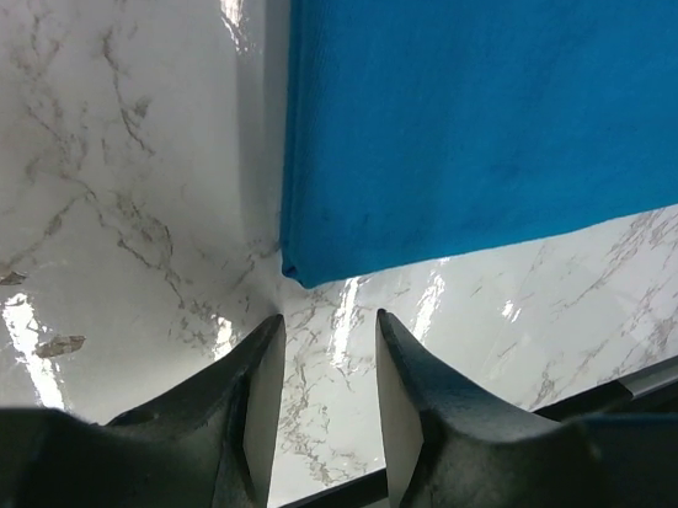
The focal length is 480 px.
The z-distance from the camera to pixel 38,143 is 9 centimetres.
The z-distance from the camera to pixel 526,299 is 21 centimetres.
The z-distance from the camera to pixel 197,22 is 9 centimetres.
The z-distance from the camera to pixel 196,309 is 13 centimetres.
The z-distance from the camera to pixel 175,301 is 13 centimetres.
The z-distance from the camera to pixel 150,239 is 11 centimetres.
